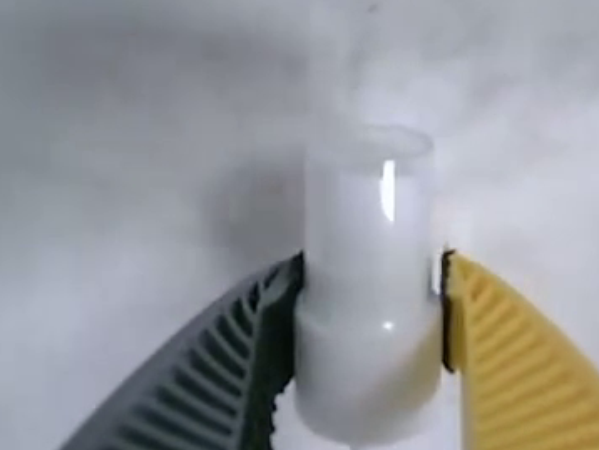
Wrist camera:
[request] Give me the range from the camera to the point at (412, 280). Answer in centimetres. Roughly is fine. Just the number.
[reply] 11
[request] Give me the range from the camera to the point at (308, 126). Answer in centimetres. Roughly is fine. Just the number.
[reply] 13
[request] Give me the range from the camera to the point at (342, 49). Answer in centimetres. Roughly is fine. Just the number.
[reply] 12
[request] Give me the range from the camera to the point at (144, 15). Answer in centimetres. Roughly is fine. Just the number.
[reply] 12
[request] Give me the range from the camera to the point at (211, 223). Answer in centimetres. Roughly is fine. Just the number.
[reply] 14
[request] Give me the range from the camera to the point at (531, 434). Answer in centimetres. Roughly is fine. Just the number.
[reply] 9
